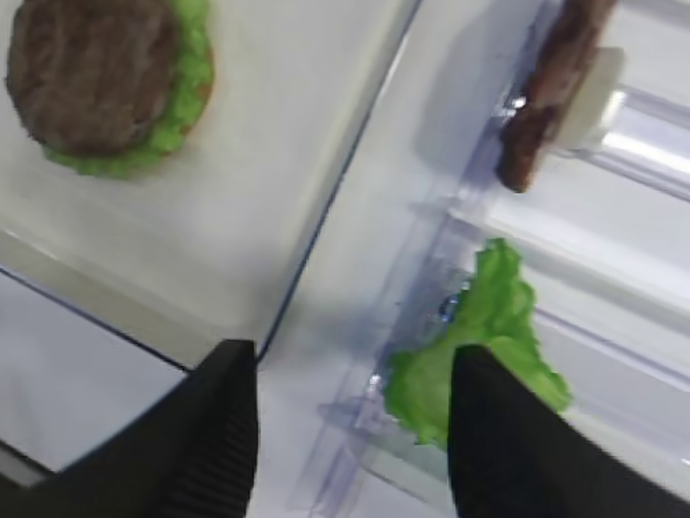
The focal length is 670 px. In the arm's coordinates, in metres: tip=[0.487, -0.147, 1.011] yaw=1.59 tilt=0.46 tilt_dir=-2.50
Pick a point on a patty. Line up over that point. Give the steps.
Patty: at (97, 32)
Going straight down, the gripper lands at: (462, 299)
Error right in the picture ≈ -0.170 m
Error up in the picture ≈ 0.117 m
Picture right, in the arm's axes = (cos(yaw), sin(yaw)) = (cos(1.59), sin(1.59)) = (-0.019, 1.000)
Picture up, in the arm's axes = (-sin(yaw), cos(yaw)) = (-1.000, -0.019)
Move = error right × picture right + error up × picture up = -0.170 × (-0.019, 1.000) + 0.117 × (-1.000, -0.019) = (-0.114, -0.172) m
Target = tip + move = (0.487, -0.147) + (-0.114, -0.172) = (0.373, -0.319) m
Length of the move = √((-0.114)² + (-0.172)²) = 0.206 m
Lined up to begin with (within 0.02 m)? 0.206 ≥ 0.02, so no
